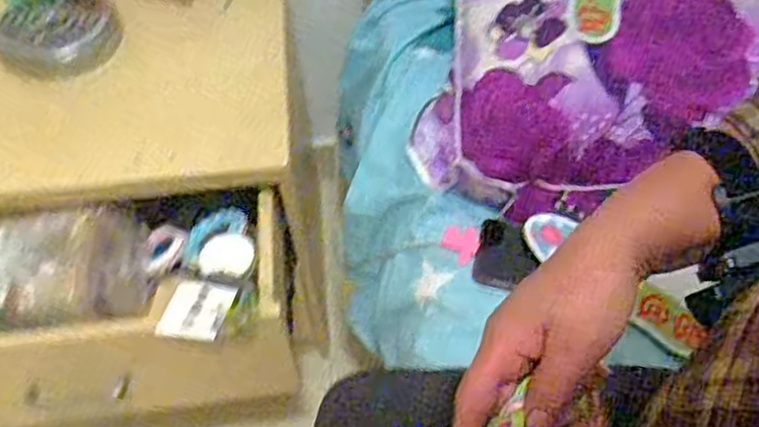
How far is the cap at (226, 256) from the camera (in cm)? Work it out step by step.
Opposite edges: (197, 256), (255, 256)
True span ≈ 6.3 cm
Span in pixels = 255 - 197 = 58 px
Focal length ≈ 710 px
Distance from the camera = focal length · true span / span in pixels = 710 · 6.3 / 58 = 77.1 cm
